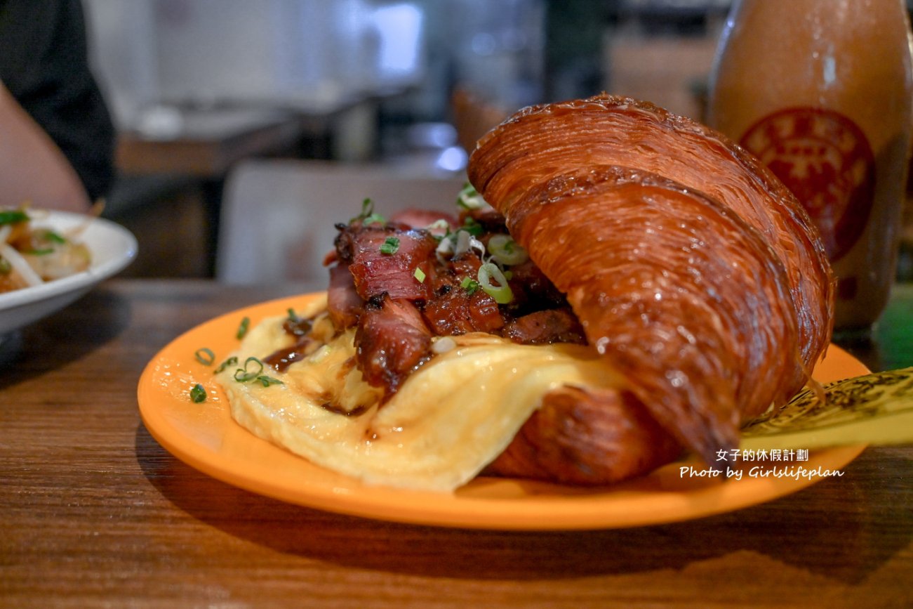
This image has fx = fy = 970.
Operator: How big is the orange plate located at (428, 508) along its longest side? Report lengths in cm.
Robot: 21.0 cm
